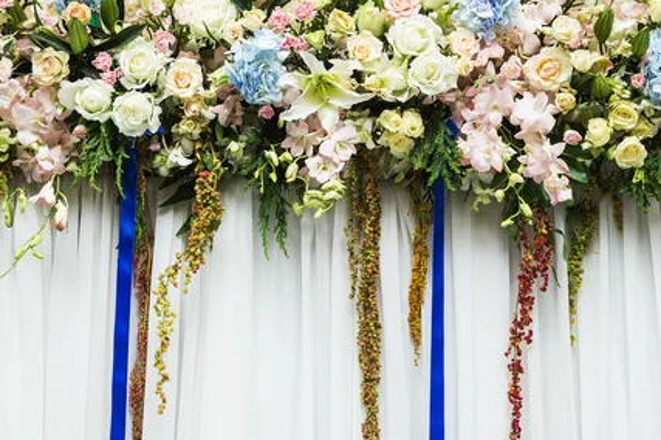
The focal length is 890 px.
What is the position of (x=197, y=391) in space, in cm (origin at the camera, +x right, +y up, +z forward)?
(-24, -31, 161)

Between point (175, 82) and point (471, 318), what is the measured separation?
0.68m

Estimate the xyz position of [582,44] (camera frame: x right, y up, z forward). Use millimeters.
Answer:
(444, 309, 1577)

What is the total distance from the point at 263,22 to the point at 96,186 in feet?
1.37

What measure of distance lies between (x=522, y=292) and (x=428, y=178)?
264 millimetres

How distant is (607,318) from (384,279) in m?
0.43

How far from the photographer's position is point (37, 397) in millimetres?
1590

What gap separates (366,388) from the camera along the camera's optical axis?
1597mm

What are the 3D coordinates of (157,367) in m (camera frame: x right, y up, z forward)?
(-0.30, -0.26, 1.56)

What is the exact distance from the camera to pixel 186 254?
1564 millimetres

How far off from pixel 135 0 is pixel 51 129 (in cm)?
28

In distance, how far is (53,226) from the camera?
1557 millimetres

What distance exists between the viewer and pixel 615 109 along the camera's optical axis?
1.56m

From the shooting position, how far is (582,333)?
5.49 feet

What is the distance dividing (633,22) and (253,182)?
2.39ft

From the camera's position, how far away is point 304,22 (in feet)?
5.17

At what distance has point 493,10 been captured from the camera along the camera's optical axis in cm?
152

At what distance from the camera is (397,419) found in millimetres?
1634
